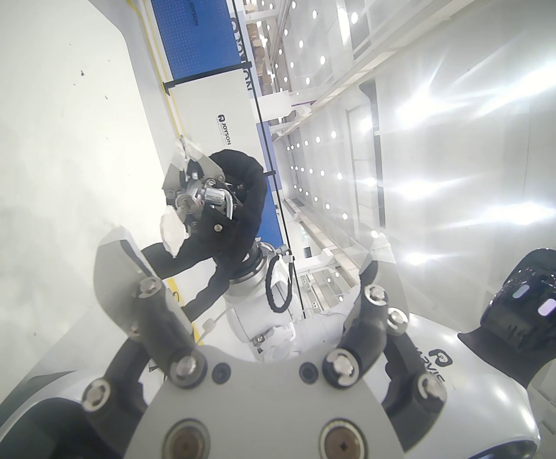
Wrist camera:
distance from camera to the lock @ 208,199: 8in
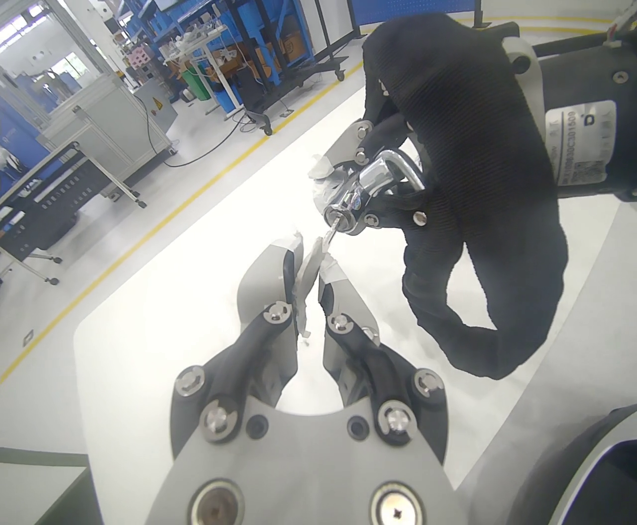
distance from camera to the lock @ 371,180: 5in
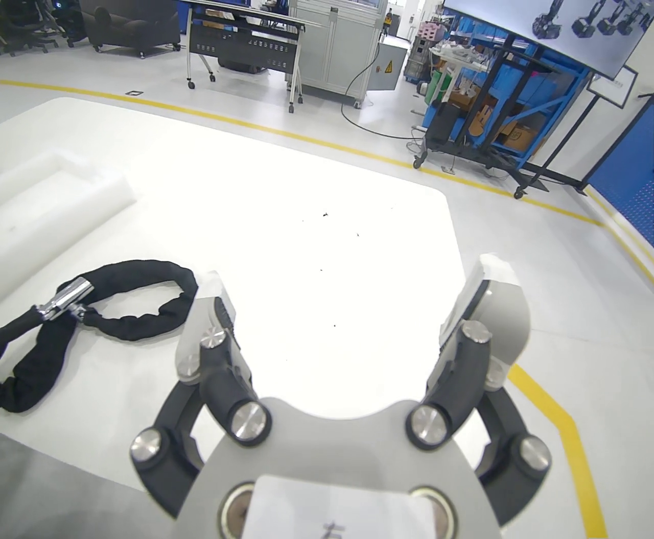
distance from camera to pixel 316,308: 13in
